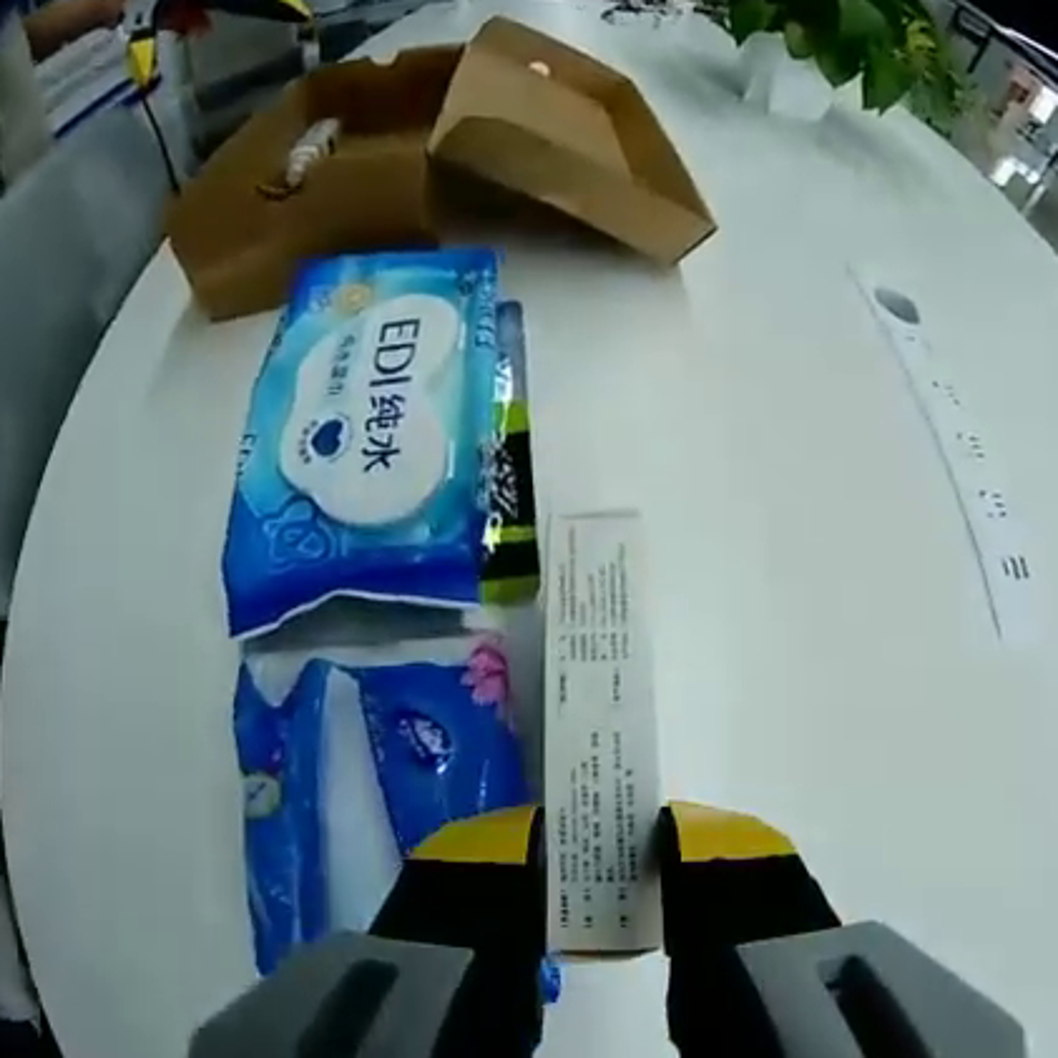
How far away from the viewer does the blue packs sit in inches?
7.1 inches

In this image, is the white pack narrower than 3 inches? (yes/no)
Yes

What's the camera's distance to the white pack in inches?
4.9 inches

